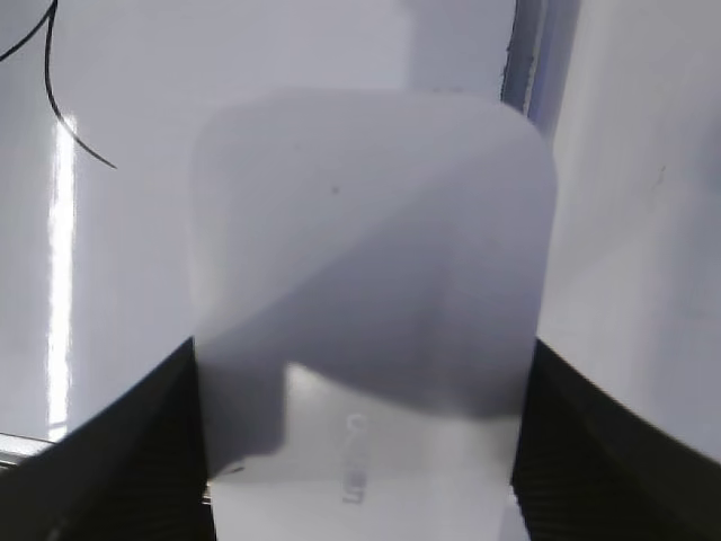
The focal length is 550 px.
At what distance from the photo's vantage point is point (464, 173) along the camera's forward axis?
9.2 centimetres

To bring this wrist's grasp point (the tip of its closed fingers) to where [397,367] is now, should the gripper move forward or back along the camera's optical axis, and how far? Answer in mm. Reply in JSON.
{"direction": "back", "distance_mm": 21}

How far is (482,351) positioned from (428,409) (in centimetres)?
1.5

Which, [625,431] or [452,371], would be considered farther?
[452,371]

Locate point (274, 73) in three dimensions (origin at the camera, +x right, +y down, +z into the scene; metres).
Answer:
(-0.042, -0.083, 0.262)

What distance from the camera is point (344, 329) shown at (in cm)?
9.9

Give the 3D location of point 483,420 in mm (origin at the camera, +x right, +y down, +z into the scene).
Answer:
(22, 32, 103)

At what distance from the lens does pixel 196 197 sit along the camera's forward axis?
94 mm

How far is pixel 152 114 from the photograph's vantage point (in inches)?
10.60

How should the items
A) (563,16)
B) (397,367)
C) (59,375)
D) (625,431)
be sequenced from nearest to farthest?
1. (625,431)
2. (397,367)
3. (563,16)
4. (59,375)

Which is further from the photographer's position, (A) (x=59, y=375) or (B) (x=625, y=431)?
(A) (x=59, y=375)

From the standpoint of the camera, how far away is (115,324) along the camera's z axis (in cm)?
29.0

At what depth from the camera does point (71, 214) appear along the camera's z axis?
0.280 m

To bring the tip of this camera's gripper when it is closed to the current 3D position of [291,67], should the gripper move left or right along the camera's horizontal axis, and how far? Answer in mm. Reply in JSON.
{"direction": "left", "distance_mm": 33}

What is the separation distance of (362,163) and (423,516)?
7.0 cm

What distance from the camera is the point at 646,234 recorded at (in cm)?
26.7

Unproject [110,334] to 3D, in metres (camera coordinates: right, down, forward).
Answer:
(-0.132, 0.044, 0.291)

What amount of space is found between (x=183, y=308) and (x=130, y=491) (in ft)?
0.723

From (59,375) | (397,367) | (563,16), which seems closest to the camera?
(397,367)

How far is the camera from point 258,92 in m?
0.264

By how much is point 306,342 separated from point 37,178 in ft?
0.789

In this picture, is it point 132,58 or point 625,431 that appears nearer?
point 625,431

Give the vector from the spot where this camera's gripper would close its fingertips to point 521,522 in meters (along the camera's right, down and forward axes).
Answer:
(0.086, 0.121, 0.179)

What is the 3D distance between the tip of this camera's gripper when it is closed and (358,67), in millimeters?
176

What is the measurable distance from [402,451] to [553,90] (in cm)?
20.4

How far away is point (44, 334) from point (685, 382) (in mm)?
331

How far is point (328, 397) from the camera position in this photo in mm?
102
